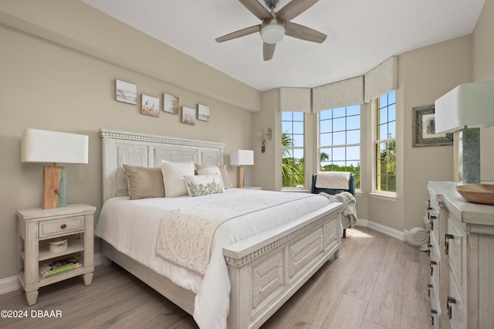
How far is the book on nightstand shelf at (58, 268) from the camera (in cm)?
208.2
